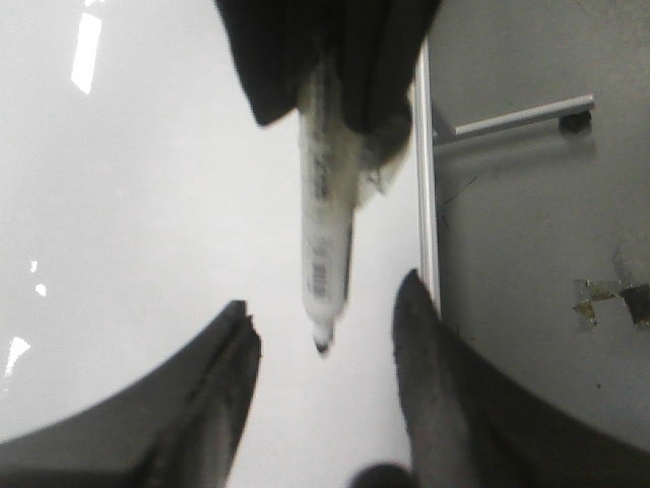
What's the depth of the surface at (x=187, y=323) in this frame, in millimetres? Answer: about 318 mm
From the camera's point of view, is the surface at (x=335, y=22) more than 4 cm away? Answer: yes
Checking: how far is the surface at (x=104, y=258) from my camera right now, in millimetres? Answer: about 308 mm
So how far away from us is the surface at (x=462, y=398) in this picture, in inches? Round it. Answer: about 3 in
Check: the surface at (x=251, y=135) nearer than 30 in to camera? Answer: yes
